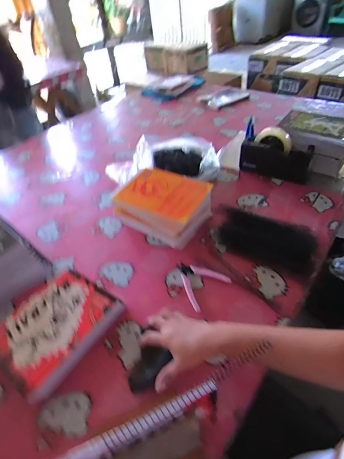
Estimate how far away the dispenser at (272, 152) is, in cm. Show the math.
Opposite edges: (242, 144), (310, 161)
Physical span across the view ≈ 21.0 cm
Apparent span = √((310 − 242)² + (161 − 144)²) = 70 px
Focal length ≈ 270 px
Distance = focal length × physical span ÷ apparent span = 270 × 21.0 ÷ 70 = 81.0 cm
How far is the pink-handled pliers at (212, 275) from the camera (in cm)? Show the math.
Opposite edges: (178, 266), (232, 282)
Physical span across the view ≈ 12.0 cm
Apparent span = √((232 − 178)² + (282 − 266)²) = 56 px
Distance = focal length × physical span ÷ apparent span = 270 × 12.0 ÷ 56 = 57.9 cm
